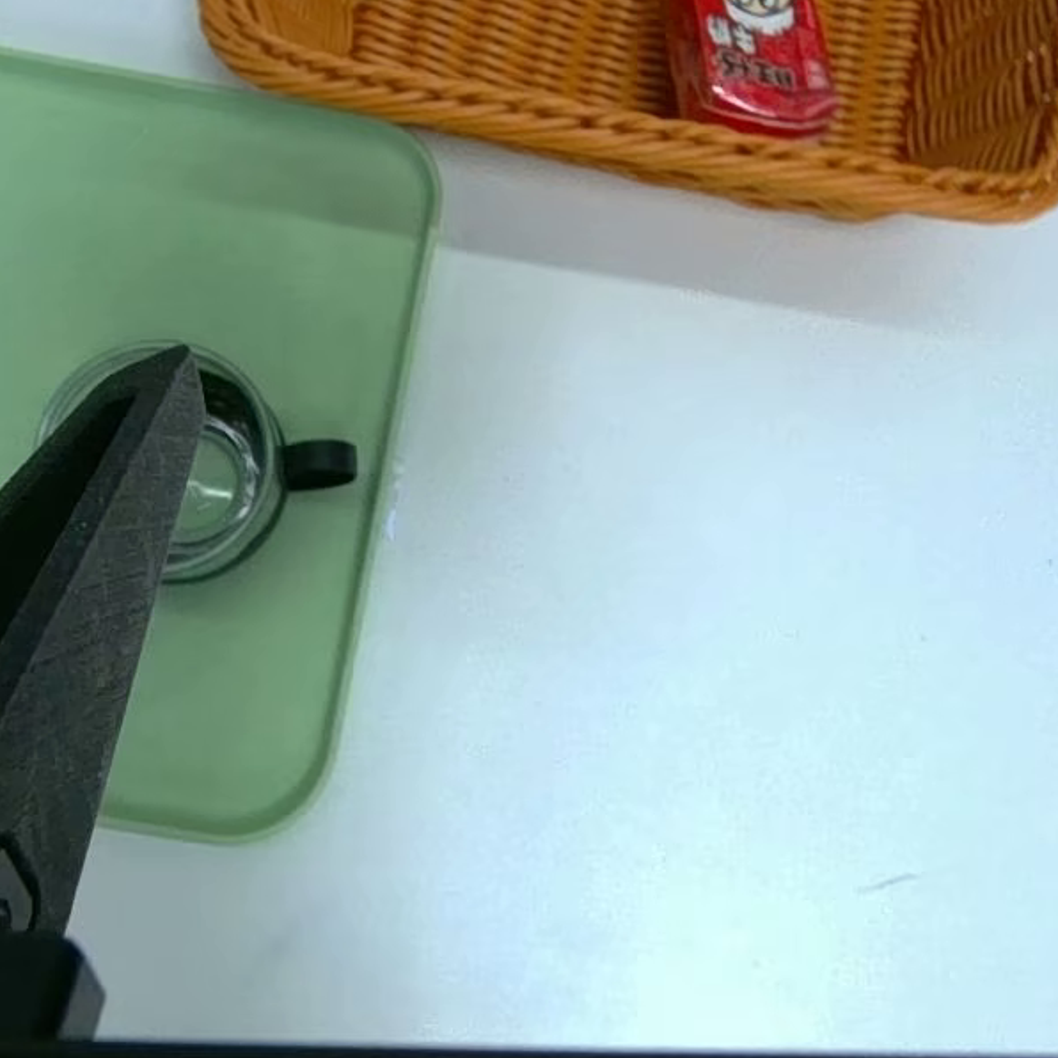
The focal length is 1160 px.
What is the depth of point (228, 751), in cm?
39.2
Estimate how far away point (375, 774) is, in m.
0.394
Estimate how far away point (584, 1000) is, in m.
0.381
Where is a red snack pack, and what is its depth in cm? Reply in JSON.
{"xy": [748, 52], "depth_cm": 40.0}
